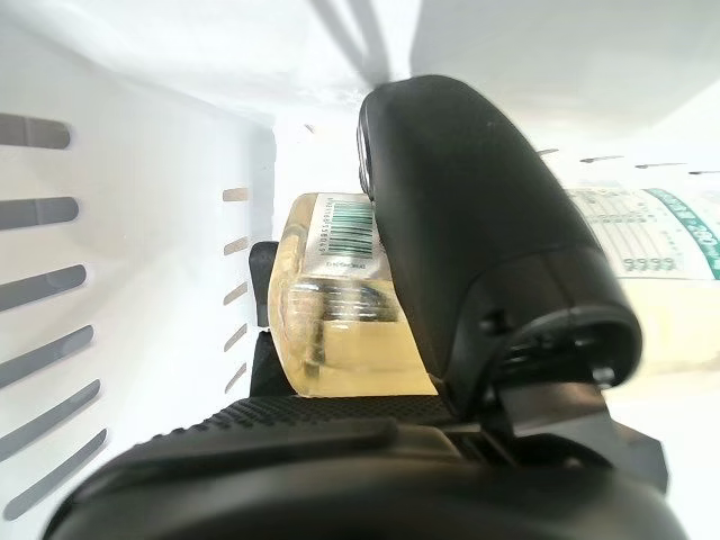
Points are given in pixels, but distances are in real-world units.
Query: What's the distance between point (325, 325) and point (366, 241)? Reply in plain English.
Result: A string stretched from point (325, 325) to point (366, 241) would measure 2.1 cm.
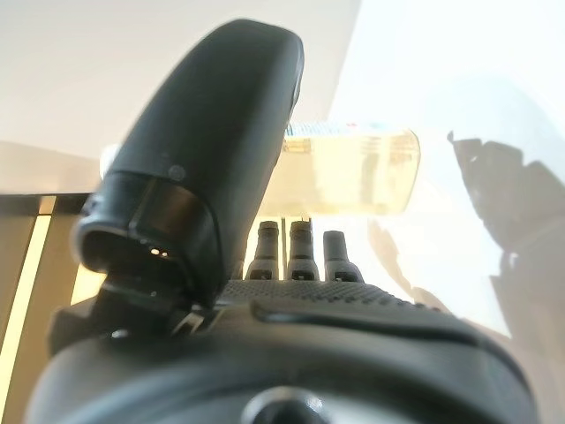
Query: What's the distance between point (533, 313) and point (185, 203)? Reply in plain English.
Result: A string stretched from point (533, 313) to point (185, 203) would measure 11.5 cm.
